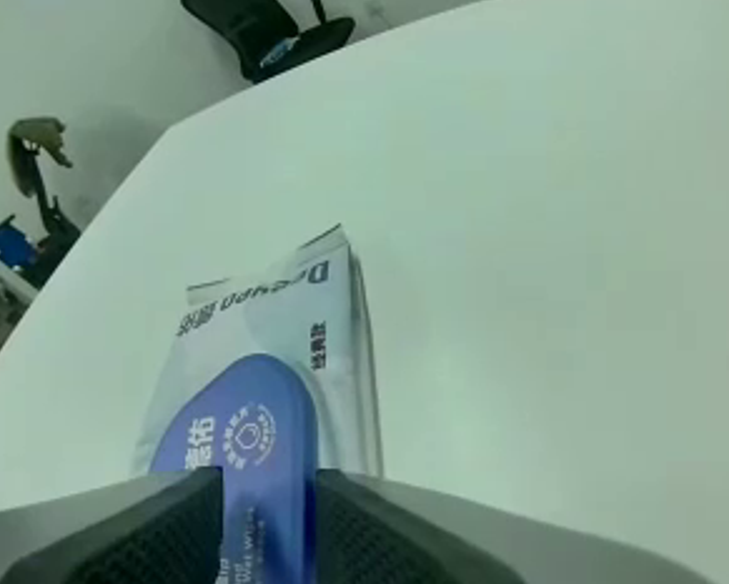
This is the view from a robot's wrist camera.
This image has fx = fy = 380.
Q1. Which is nearer to us in this shot, the spot at pixel column 26, row 83 or the spot at pixel column 83, row 304?
A1. the spot at pixel column 83, row 304

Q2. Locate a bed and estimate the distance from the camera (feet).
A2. No bed in view, so I can't say.

